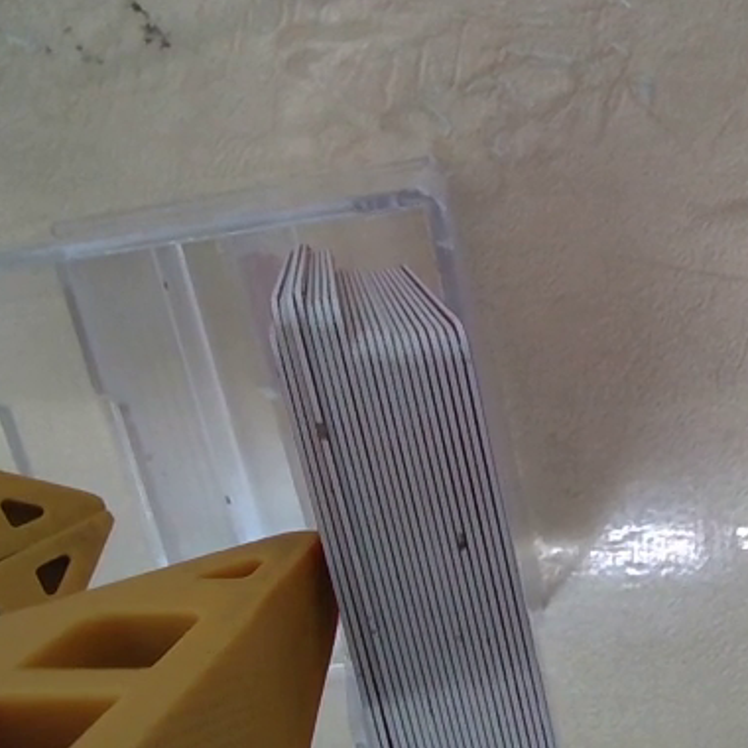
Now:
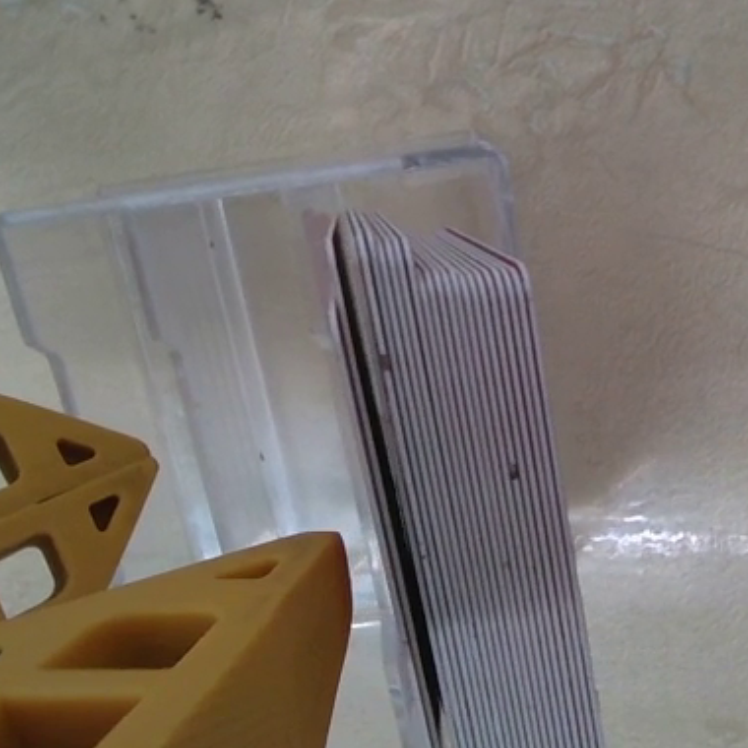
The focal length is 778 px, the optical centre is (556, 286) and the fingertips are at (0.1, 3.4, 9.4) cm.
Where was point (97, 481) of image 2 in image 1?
[45, 541]
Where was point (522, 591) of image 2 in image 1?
[477, 664]
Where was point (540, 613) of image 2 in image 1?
[497, 685]
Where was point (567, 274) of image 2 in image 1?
[537, 301]
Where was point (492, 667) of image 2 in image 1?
[450, 742]
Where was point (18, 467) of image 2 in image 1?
out of view
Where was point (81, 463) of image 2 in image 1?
[28, 524]
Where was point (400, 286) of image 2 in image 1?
[332, 348]
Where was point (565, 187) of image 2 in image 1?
[531, 212]
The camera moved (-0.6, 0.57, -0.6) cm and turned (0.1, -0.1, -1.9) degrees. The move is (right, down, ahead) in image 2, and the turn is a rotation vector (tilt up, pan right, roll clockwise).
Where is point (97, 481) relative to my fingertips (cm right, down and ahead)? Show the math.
Match in image 1: (45, 541)
Lens distortion: small
Corrected for the turn = (45, 541) rotated by (-0.1, 0.1, 1.9) degrees = (38, 525)
Parallax in x = 38 - 97 = -59 px
Pixels from centre = 38 - 556 = -518 px
Depth = (focal length * move right - pixels from centre * move ahead) / parallax = (778 * (-0.6) - (-518) * (-0.6)) / (-59) = (-466.8 - 310.8) / (-59) = -777.6 / (-59) = 13.2 cm
Right of the camera = (x - centre x) * depth / focal length = (97 - 556) * 13.2 / 778 = -7.8 cm
Down from the camera = (y - centre y) * depth / focal length = (481 - 286) * 13.2 / 778 = 3.3 cm
From the fingertips = (right, down, depth) - fingertips = (-7.8, 3.3, 13.2) - (0.1, 3.4, 9.4) = (-7.9, -0.1, 3.8) cm
Between the fingers? no
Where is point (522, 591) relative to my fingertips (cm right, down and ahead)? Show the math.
Match in image 1: (477, 664)
Lens distortion: small
Corrected for the turn = (477, 664) rotated by (-0.1, 0.1, 1.9) degrees = (466, 663)
Parallax in y = 663 - 591 = 72 px
Pixels from centre = 663 - 286 = 377 px
Depth = (focal length * move down - pixels from centre * move ahead) / parallax = (778 * 0.57 - 377 * (-0.6)) / 72 = (443.46 - (-226.2)) / 72 = 669.66 / 72 = 9.3 cm
Right of the camera = (x - centre x) * depth / focal length = (522 - 556) * 9.3 / 778 = -0.4 cm
Down from the camera = (y - centre y) * depth / focal length = (591 - 286) * 9.3 / 778 = 3.6 cm
From the fingertips = (right, down, depth) - fingertips = (-0.4, 3.6, 9.3) - (0.1, 3.4, 9.4) = (-0.5, 0.2, -0.1) cm
Between the fingers? yes
